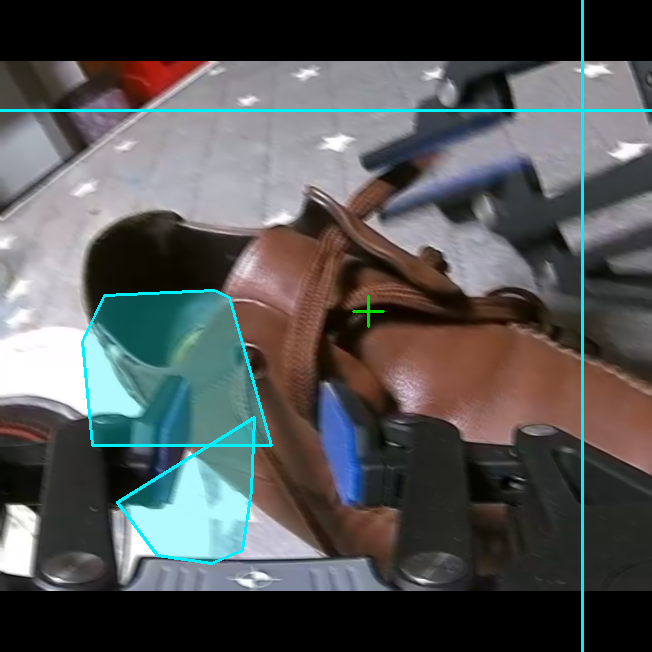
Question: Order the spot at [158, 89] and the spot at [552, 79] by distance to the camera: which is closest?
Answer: the spot at [552, 79]

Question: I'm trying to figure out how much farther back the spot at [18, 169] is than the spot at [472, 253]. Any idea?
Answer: 1.770 meters

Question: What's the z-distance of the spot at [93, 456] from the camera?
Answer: 0.094 meters

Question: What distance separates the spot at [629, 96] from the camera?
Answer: 0.335 meters

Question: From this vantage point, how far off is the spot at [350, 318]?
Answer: 0.185 meters

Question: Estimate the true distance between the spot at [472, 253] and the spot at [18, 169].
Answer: 2.229 meters

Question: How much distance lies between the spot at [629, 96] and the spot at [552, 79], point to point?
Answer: 0.061 meters

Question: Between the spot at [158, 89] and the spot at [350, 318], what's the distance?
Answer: 2.105 meters

